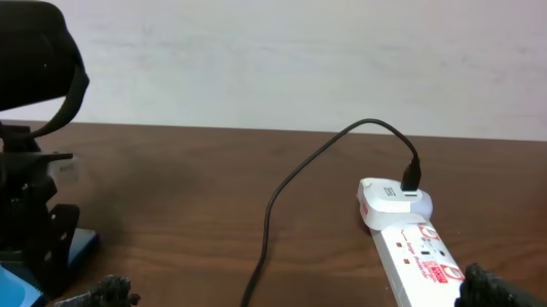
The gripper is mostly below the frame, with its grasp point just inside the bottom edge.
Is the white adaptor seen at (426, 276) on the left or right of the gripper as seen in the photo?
Right.
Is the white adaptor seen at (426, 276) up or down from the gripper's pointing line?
Down.
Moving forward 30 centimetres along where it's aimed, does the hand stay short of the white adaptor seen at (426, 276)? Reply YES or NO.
NO.
